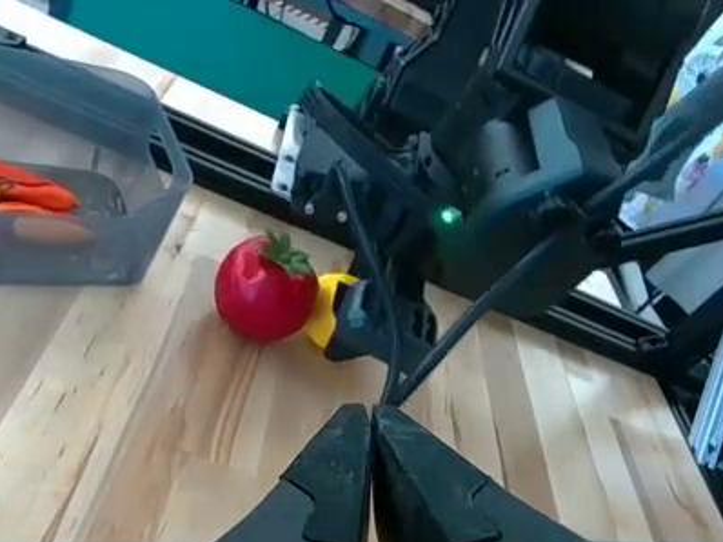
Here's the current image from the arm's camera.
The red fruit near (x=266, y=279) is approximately 2.6 inches in width.
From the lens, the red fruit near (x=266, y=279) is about 14.5 inches away.
